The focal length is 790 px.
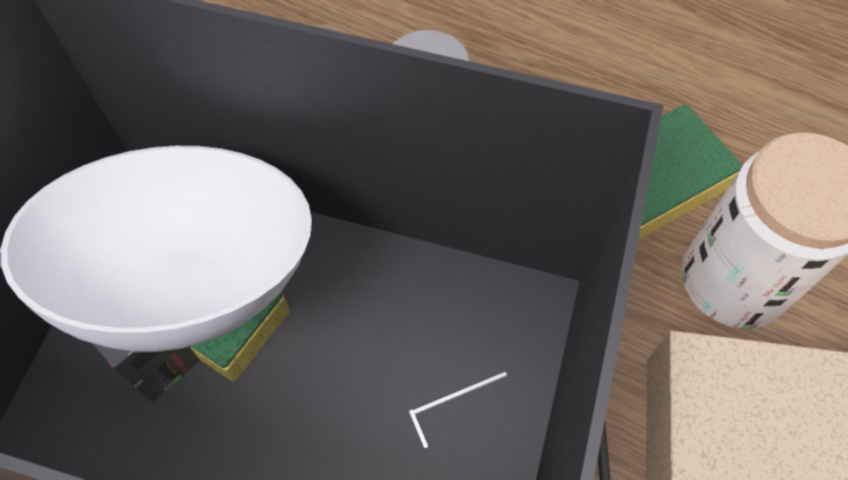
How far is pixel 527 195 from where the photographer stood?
0.513 meters

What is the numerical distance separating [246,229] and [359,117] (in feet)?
0.356

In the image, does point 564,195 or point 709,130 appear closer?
point 564,195

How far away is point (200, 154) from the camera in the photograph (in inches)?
20.64

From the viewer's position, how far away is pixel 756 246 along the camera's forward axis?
0.488 m

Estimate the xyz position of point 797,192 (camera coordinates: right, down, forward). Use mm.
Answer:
(224, -28, 471)

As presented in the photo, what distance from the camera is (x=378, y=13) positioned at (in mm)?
726

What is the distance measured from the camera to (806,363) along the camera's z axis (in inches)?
19.95

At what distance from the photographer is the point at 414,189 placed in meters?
0.549

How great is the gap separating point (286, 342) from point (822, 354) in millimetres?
366

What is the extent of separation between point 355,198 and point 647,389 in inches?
9.95

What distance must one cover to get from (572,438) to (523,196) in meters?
0.181

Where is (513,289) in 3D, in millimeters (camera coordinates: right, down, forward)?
(68, 38, 597)

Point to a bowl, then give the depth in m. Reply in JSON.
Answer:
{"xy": [157, 246], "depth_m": 0.519}

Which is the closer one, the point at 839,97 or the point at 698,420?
the point at 698,420

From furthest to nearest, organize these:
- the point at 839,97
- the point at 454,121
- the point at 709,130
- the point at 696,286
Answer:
the point at 839,97, the point at 709,130, the point at 696,286, the point at 454,121

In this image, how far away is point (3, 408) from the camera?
55.1 centimetres

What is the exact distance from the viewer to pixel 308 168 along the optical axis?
1.856 feet
